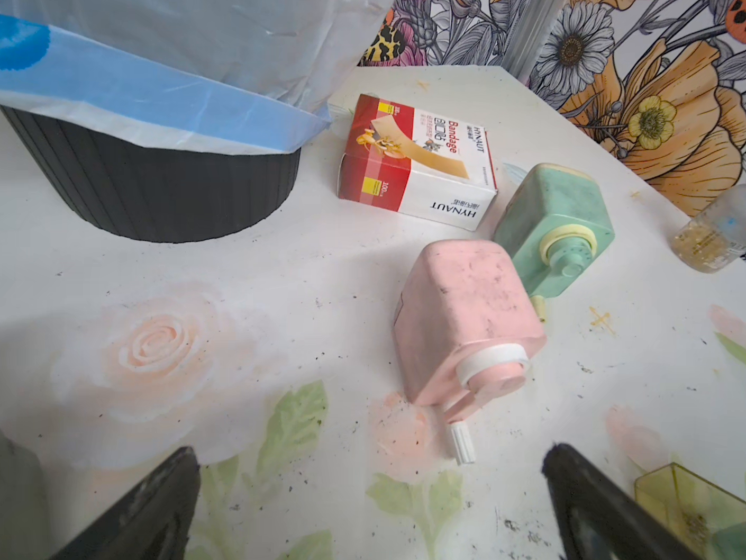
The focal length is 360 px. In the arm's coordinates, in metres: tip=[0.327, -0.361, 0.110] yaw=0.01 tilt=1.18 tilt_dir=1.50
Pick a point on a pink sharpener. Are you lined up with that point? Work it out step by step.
Pink sharpener: pixel (463, 316)
Spot straight below the gripper: (334, 524)
Gap right in the image: about 0.048 m
Gap up in the image: about 0.071 m
Image right, in the arm's axes = (cos(yaw), sin(yaw)) = (cos(0.01), sin(0.01)) = (1.000, 0.010)
Image up, in the arm's axes = (-sin(yaw), cos(yaw)) = (-0.010, 1.000)
Move = gap right * image right + gap up * image up = 0.048 * (1.000, 0.010) + 0.071 * (-0.010, 1.000) = (0.047, 0.071) m
Target = tip + move = (0.327, -0.361) + (0.047, 0.071) = (0.374, -0.290) m
Length of the move = sqrt(0.047^2 + 0.071^2) = 0.085 m
Lined up (within 0.02 m)? 0.085 >= 0.02, so no
